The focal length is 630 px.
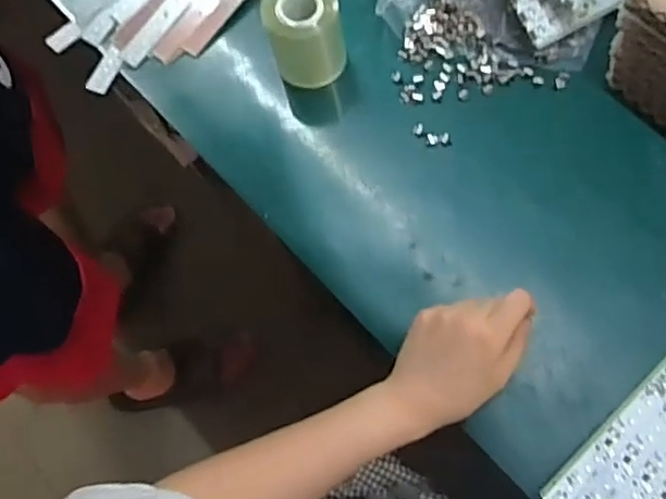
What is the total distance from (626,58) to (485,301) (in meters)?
0.245

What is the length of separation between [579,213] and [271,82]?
0.297 meters

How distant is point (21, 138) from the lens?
0.768m

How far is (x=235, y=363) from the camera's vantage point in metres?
1.189

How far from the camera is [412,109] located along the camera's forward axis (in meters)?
0.560

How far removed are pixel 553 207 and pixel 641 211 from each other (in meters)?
0.068

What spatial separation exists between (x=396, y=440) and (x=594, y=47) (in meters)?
0.385

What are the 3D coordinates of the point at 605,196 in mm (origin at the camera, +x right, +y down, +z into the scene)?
(221, -42, 486)

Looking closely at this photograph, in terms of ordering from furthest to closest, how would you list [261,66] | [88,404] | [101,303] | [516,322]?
[88,404] > [101,303] > [261,66] > [516,322]

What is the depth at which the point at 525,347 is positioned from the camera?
1.451 feet

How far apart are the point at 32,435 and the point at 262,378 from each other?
1.369 ft

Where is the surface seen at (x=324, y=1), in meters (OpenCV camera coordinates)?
(-0.003, -0.200, 0.538)

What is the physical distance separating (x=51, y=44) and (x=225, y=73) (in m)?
0.160

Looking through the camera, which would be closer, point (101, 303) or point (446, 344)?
point (446, 344)

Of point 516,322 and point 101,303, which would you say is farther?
point 101,303

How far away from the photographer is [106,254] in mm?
1184

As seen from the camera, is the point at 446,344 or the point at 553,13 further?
the point at 553,13

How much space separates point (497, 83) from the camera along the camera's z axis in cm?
55.8

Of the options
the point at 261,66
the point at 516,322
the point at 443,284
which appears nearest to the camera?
the point at 516,322

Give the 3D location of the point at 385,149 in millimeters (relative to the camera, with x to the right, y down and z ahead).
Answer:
(49, -84, 550)

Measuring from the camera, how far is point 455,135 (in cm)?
54.4

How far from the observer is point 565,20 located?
0.548 m

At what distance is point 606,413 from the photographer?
0.431m
